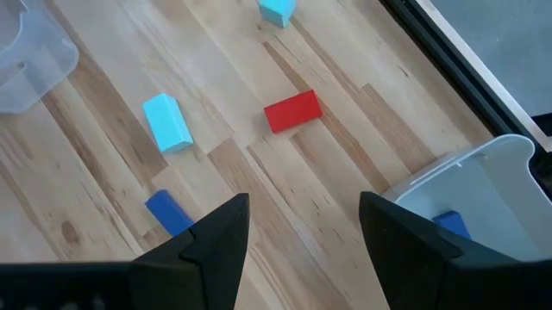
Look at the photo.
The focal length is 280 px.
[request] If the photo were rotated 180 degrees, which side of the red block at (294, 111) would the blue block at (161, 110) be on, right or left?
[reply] right
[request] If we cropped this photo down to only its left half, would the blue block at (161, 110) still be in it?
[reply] yes
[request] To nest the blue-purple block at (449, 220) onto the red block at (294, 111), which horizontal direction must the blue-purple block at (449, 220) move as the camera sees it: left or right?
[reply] left
